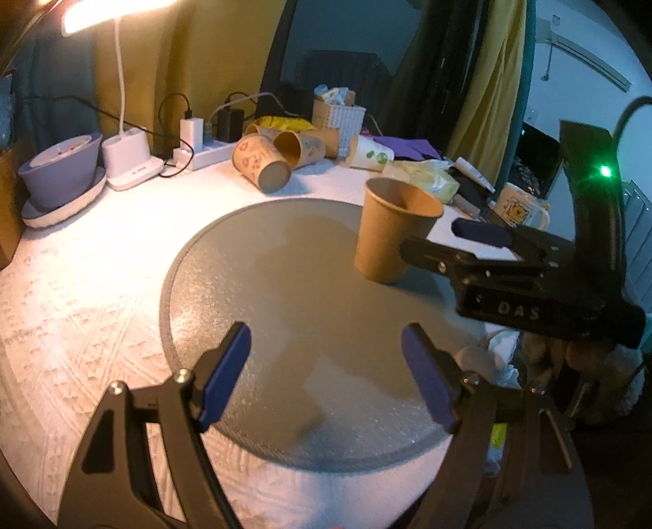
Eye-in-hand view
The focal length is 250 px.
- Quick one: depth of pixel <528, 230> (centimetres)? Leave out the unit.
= 15.5
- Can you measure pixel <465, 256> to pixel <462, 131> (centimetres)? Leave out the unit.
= 116.5
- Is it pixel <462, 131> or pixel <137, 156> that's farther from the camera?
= pixel <462, 131>
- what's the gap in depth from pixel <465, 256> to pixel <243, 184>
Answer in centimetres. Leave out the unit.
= 22.7
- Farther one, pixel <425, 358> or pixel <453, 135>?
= pixel <453, 135>
